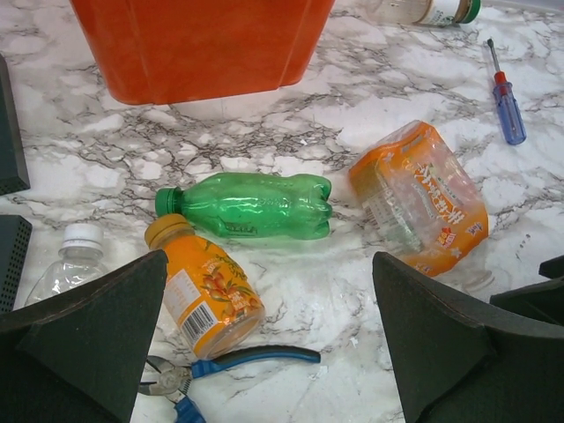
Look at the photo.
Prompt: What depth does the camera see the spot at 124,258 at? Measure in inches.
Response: 12.3 in

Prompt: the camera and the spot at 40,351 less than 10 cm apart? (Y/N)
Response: Y

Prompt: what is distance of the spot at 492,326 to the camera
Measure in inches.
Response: 2.7 in

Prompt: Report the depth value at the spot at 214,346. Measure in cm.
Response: 25.1 cm

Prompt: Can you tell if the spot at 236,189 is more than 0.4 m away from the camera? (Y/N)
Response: N

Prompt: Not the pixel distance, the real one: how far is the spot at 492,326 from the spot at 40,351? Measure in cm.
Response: 9.5 cm

